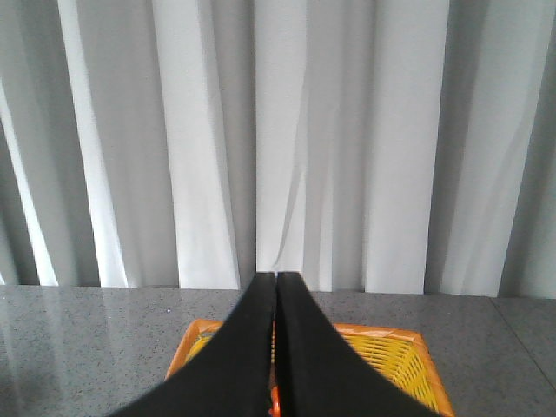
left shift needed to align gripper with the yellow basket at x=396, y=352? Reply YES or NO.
NO
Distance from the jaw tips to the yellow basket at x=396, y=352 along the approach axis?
31.5 cm
